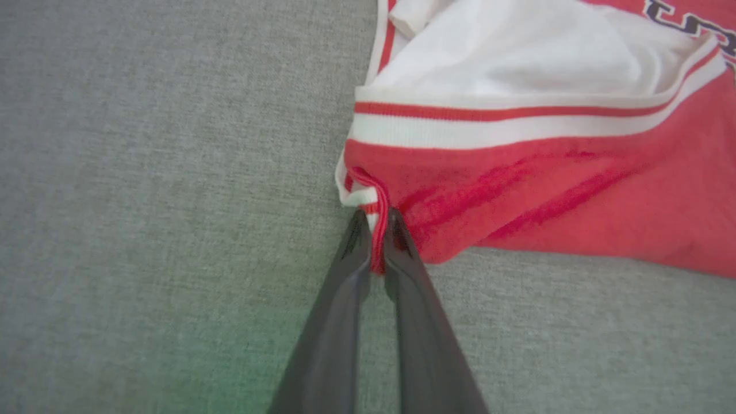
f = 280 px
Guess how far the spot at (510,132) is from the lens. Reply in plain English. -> The camera is 0.10m from the spot at (510,132).
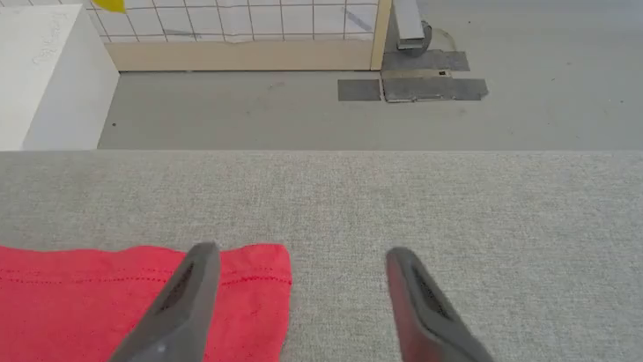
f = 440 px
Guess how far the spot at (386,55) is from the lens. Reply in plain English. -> The camera is 0.81m from the spot at (386,55).
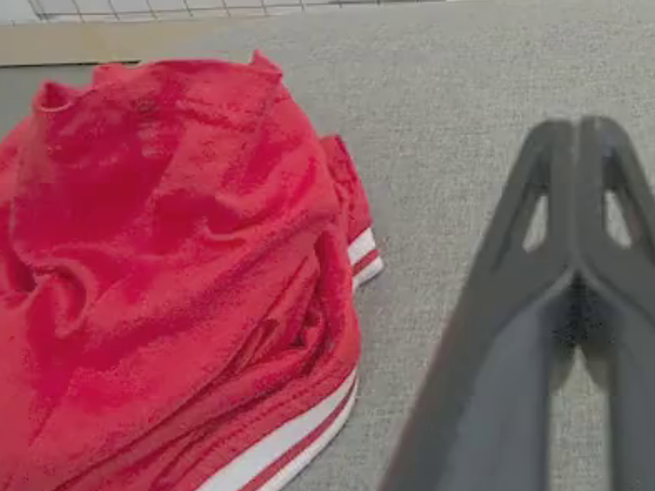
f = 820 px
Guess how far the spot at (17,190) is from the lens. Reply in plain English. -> The camera is 0.27m from the spot at (17,190).
